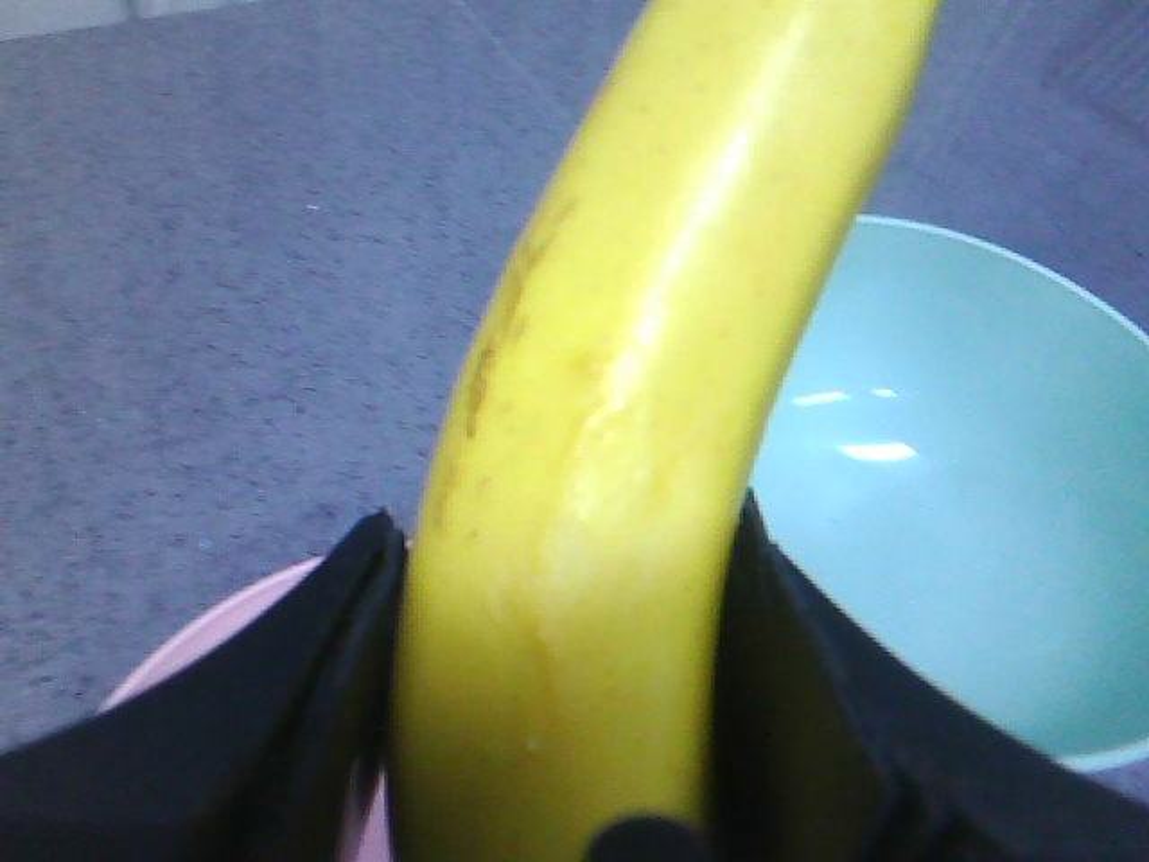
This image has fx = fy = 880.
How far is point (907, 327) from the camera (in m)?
0.345
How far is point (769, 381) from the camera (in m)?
0.107
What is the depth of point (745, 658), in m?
0.102
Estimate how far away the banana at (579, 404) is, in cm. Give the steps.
True size ≈ 3.7 cm
Endpoints: (462, 371), (752, 454)
Size in the image = sqrt((752 - 462)^2 + (454 - 371)^2) = 302 px
Distance from the camera = focal length * true size / size in the image = 880 * 3.7 / 302 = 10.8 cm
